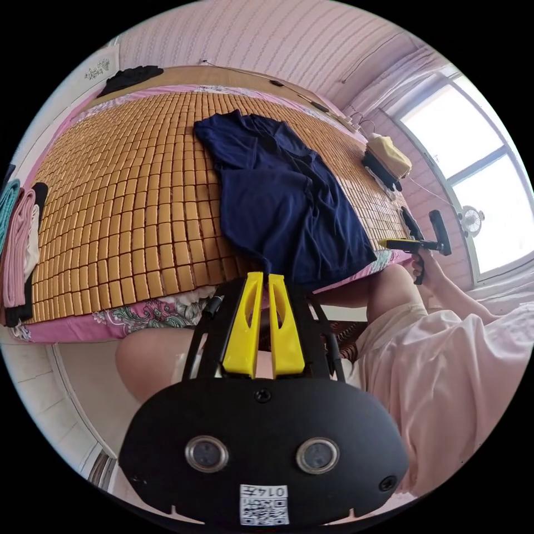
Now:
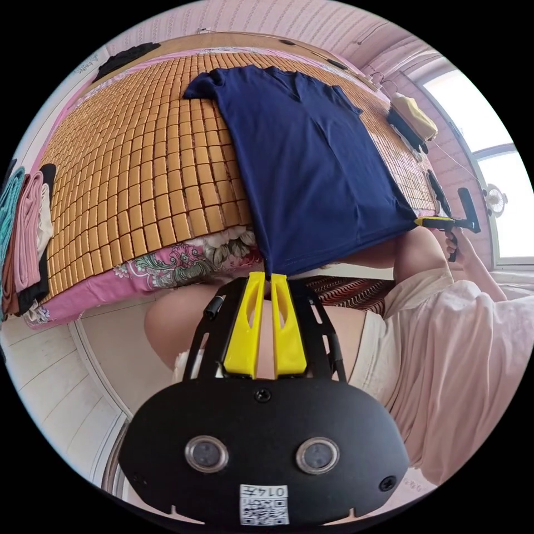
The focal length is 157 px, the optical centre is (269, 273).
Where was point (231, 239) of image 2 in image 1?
[201, 298]
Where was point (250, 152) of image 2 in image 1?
[223, 210]
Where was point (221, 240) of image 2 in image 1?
[191, 298]
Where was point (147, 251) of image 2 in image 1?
[123, 304]
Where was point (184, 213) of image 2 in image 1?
[159, 270]
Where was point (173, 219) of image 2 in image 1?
[148, 275]
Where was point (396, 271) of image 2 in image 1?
[369, 312]
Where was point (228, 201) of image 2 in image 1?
[200, 261]
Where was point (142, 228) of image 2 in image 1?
[119, 281]
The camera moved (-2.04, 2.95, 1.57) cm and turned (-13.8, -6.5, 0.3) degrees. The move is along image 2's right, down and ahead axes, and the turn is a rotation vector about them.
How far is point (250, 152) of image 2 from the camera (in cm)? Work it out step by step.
In image 1: (223, 210)
Lens distortion: too large to triangulate
Depth by eye: about 20.2 cm
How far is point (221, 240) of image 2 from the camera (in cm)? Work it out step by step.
In image 1: (191, 298)
Lens distortion: too large to triangulate
Depth by eye: about 20.2 cm
